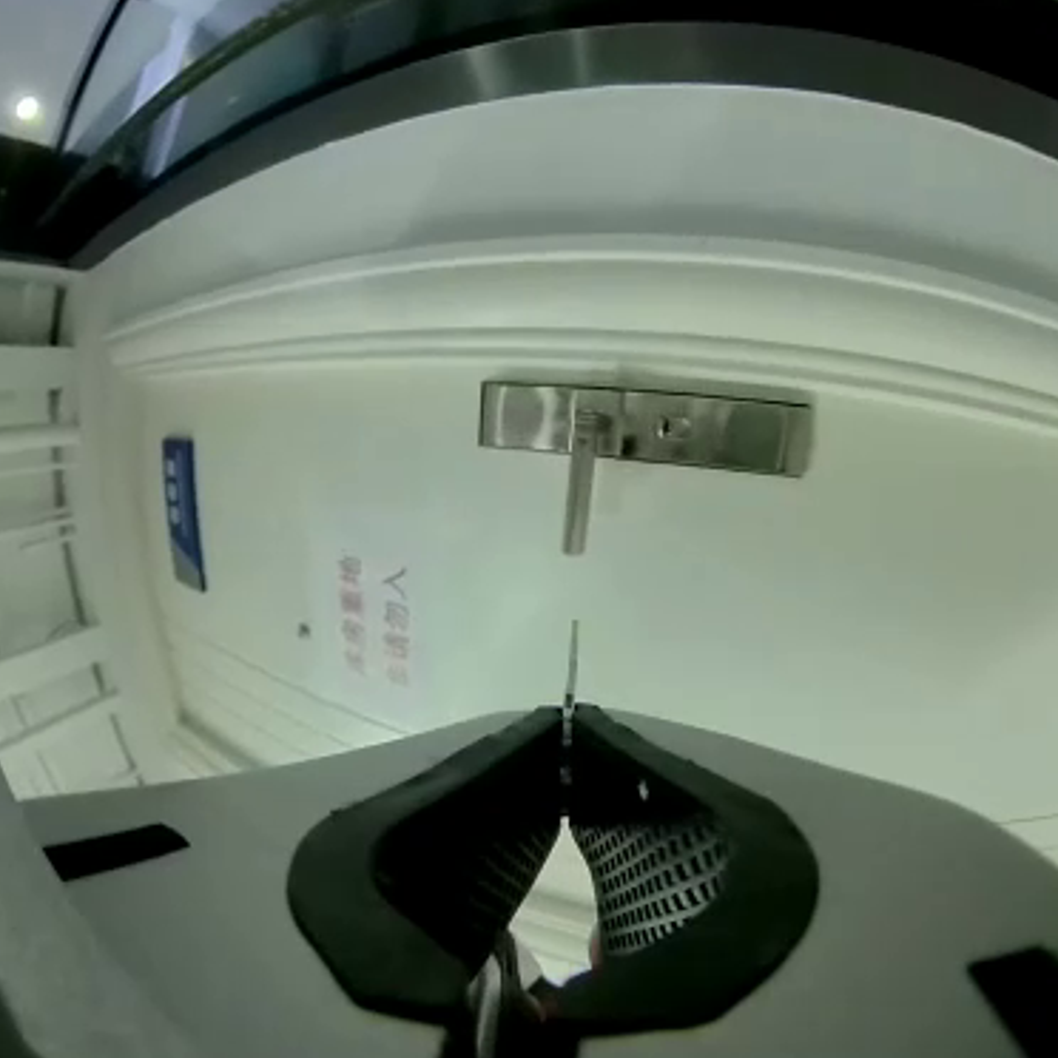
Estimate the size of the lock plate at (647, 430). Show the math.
True size ≈ 33.2 cm
Opposite edges: (478, 416), (812, 438)
Apparent size = √((812 - 478)² + (438 - 416)²) = 335 px
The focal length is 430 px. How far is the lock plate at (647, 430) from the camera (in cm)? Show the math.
Depth = focal length × true size / apparent size = 430 × 33.2 / 335 = 42.6 cm
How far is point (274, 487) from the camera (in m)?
0.566
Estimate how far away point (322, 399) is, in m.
0.517
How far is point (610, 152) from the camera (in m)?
0.344
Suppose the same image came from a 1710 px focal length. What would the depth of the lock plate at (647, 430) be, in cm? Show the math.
Depth = focal length × true size / apparent size = 1710 × 33.2 / 335 = 169.5 cm
